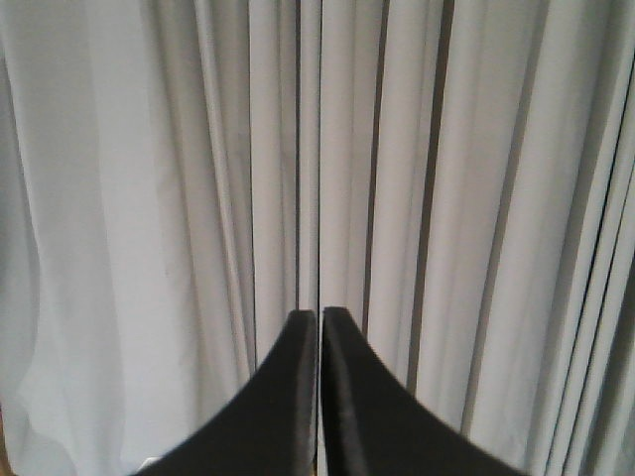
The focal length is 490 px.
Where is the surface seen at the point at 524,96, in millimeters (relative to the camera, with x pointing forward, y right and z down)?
(892, 371, -225)

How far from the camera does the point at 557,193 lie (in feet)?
3.01

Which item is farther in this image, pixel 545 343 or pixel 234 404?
pixel 545 343

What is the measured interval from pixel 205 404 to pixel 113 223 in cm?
42.1

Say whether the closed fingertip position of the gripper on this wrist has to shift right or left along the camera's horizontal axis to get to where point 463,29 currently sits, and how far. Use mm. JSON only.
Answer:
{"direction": "right", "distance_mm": 239}

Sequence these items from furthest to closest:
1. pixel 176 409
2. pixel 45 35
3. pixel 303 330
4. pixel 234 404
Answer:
pixel 176 409, pixel 45 35, pixel 303 330, pixel 234 404

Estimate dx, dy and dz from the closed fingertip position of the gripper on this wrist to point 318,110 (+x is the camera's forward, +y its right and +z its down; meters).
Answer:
(0.755, 0.002, -0.228)

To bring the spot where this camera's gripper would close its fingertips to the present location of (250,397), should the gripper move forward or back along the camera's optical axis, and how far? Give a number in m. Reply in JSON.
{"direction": "back", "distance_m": 0.042}

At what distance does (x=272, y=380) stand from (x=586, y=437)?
120.8 cm

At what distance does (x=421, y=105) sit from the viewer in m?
0.89

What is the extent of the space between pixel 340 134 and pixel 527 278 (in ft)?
1.51

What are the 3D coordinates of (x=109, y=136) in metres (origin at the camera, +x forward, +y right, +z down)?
(0.859, -0.362, -0.148)

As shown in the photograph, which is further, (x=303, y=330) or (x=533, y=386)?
(x=533, y=386)

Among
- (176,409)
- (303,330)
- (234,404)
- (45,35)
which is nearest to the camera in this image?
(234,404)

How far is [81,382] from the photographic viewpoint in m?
0.95

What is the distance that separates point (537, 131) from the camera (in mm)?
864

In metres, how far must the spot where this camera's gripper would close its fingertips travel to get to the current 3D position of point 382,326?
0.95

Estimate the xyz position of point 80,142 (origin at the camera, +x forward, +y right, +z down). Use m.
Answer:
(0.863, -0.414, -0.139)

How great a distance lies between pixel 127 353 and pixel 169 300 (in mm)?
150

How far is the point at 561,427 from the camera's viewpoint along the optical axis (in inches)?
41.37

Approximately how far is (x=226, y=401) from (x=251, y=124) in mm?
621

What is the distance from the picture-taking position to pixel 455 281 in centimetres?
99.6

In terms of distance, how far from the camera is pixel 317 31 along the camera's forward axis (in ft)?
2.73

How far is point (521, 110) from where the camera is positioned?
0.90 meters

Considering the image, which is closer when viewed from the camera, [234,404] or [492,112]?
[234,404]

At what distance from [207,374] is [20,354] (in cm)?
37.5

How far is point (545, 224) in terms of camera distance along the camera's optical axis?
3.075 feet
